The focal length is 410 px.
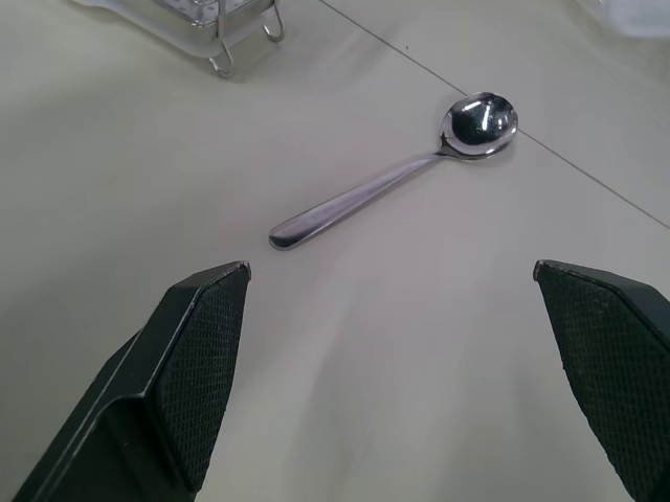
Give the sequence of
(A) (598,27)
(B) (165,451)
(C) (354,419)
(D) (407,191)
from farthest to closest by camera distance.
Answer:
1. (A) (598,27)
2. (D) (407,191)
3. (C) (354,419)
4. (B) (165,451)

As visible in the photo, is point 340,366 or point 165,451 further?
point 340,366

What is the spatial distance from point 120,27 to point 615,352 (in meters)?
0.28

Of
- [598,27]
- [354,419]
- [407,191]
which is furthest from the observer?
[598,27]

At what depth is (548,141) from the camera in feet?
0.97

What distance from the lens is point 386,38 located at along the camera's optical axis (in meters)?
0.31

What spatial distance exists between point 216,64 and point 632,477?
0.24 meters

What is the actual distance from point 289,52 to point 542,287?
0.777 feet

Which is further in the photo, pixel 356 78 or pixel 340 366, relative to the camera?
pixel 356 78

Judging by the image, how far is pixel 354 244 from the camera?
0.20 meters

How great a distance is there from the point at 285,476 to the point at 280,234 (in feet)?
0.34

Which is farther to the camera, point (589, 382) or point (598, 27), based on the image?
point (598, 27)

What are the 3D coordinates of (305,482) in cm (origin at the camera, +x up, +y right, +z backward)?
(-7.9, -0.9, -14.0)

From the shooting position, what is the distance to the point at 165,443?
0.06 metres

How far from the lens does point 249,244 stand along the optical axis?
18.9 cm

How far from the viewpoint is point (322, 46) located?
28.5 cm

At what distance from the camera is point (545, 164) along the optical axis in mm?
278

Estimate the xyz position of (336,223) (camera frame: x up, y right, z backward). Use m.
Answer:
(0.014, 0.003, -0.207)

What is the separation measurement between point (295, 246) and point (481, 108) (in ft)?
0.53

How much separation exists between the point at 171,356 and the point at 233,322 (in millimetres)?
29

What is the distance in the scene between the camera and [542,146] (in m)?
0.29

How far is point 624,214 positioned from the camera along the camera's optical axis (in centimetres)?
27.5

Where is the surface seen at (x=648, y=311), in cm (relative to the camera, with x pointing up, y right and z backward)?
(-1.0, 5.3, -6.8)
